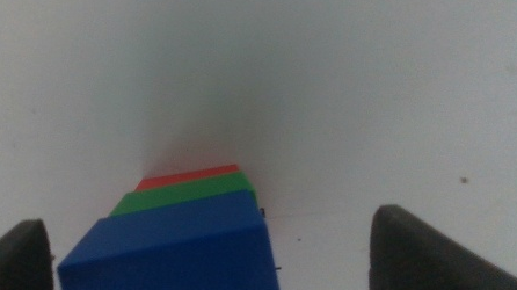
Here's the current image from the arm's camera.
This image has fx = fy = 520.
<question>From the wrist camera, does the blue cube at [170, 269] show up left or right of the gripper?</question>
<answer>left</answer>
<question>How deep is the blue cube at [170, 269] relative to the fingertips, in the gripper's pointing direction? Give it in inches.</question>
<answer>1.3</answer>
